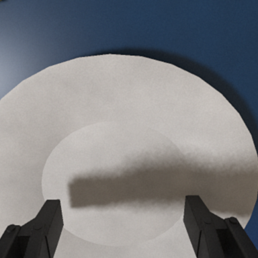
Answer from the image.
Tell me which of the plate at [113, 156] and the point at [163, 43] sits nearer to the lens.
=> point at [163, 43]
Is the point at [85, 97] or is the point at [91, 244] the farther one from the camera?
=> point at [91, 244]
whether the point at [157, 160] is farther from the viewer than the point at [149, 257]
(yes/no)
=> No.
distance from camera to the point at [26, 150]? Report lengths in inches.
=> 5.8
